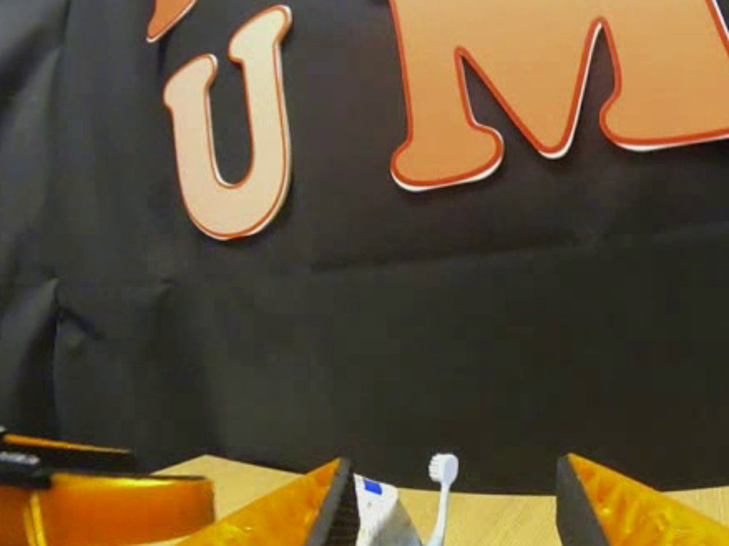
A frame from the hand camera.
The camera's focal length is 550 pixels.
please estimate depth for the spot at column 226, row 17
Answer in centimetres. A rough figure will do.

about 63 cm

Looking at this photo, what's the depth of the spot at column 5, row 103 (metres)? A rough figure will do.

about 0.74 m

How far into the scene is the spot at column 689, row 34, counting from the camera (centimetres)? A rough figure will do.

about 31 cm

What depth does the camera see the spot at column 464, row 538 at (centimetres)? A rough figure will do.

about 43 cm

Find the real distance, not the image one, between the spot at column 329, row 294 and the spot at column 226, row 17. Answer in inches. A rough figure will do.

about 17 in

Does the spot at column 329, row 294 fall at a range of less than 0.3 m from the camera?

no

